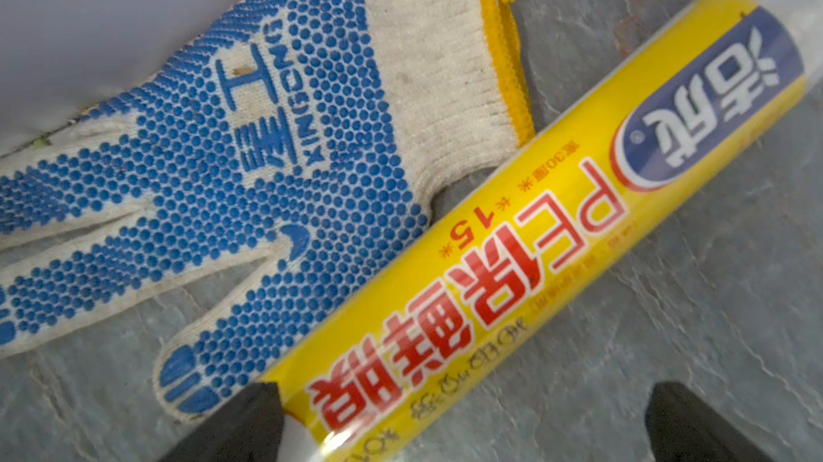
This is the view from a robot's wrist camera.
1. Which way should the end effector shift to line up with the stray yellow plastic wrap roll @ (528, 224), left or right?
Right, I think.
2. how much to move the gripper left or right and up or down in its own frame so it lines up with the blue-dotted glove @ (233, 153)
Go 7.6 centimetres left and 3.6 centimetres up.
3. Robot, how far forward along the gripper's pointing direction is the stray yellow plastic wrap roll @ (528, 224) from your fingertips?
That'd be 2.3 centimetres.
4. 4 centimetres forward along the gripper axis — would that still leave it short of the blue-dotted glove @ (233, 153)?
yes
